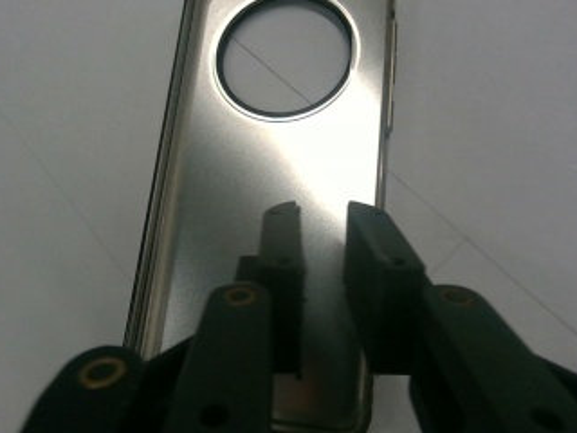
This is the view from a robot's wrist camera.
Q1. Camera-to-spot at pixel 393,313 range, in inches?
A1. Depth: 2.9in.

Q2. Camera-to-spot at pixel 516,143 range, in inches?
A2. It's about 5.1in away.

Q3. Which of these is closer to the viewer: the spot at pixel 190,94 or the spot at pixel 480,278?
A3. I'd say the spot at pixel 480,278.

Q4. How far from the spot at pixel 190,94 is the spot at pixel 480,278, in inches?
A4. It comes to 4.8in.

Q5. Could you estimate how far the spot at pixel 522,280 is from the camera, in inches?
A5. Approximately 4.7in.

